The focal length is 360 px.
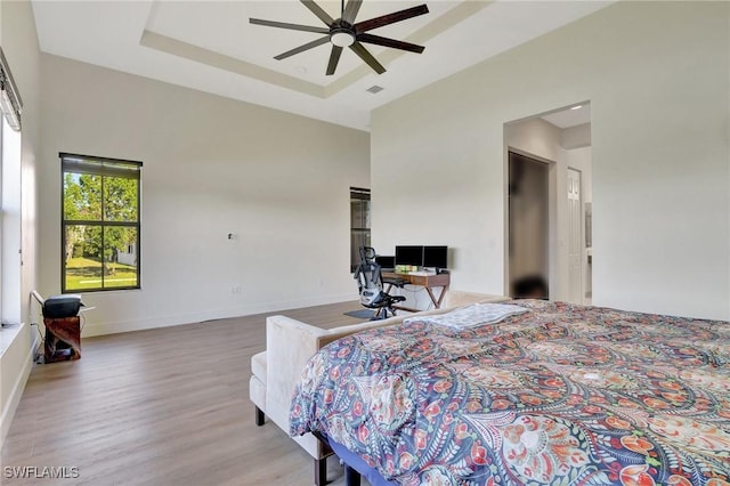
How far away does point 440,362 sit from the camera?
1402mm

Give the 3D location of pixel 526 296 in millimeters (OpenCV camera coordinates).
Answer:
(2340, 769, 5258)

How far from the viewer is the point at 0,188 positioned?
9.37 ft

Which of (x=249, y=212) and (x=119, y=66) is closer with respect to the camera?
(x=119, y=66)

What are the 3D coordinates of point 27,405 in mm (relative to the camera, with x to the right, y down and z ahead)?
(-2487, 1200, 2676)

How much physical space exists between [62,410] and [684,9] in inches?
233

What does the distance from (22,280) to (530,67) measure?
5.47m

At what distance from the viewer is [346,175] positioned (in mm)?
7535

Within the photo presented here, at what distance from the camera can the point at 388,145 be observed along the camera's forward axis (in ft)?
20.0

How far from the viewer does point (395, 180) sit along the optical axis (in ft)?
19.6

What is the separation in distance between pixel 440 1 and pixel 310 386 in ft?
12.6

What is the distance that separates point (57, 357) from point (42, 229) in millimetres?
1659

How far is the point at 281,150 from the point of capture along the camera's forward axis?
652 centimetres

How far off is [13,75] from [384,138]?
457 cm

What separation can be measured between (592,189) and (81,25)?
5.62m

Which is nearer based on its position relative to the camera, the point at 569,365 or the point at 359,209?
the point at 569,365

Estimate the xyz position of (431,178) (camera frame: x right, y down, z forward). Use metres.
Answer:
(0.99, -0.95, 5.37)

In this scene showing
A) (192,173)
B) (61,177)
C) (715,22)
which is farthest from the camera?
(192,173)

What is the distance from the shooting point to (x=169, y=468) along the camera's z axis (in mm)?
1945

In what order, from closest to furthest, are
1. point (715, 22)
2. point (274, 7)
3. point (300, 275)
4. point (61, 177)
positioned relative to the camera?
point (715, 22) < point (274, 7) < point (61, 177) < point (300, 275)

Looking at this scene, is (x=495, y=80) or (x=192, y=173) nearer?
(x=495, y=80)

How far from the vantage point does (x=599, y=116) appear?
364 cm

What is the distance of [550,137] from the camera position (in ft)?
19.0
